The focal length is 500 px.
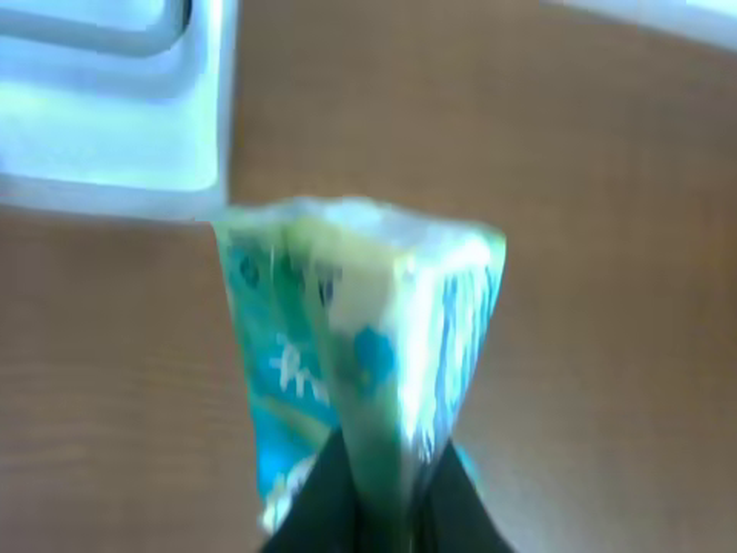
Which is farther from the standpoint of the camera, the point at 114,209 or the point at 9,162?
the point at 114,209

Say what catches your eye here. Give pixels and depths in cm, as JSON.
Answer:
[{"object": "white scanner", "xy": [69, 106], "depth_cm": 14.1}]

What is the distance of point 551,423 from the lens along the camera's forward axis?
23.6cm

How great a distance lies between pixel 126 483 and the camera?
0.191 metres

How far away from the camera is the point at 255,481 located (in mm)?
202

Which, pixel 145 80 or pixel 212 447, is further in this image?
pixel 212 447

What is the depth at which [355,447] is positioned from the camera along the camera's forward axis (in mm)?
70

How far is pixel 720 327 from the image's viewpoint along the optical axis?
268mm

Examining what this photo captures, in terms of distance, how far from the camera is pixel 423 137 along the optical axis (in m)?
0.235

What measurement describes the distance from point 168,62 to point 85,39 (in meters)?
0.021

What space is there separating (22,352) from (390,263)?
179 millimetres

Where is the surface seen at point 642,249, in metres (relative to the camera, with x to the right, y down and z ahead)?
(0.147, -0.014, 0.260)

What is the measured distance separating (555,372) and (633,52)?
0.184 m

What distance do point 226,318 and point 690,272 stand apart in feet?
0.801

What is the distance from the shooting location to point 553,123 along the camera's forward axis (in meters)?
0.254

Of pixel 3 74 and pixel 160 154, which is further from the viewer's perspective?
pixel 160 154

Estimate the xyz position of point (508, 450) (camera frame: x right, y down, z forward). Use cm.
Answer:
(6.6, 8.1, 22.9)

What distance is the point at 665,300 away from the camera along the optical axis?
261 mm
